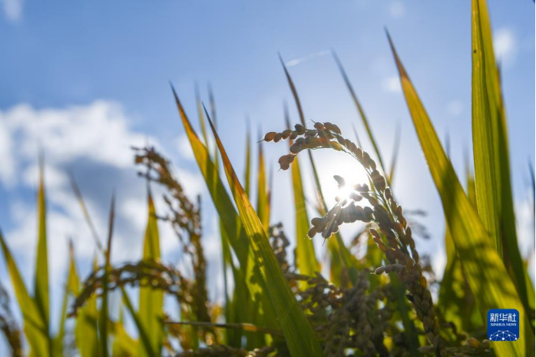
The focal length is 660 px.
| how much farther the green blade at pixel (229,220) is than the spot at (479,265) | 7.6 centimeters |
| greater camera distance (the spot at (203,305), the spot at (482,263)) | The spot at (203,305) |
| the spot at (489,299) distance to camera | 25.3 centimeters |
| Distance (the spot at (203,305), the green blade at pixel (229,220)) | 12.4 centimeters |
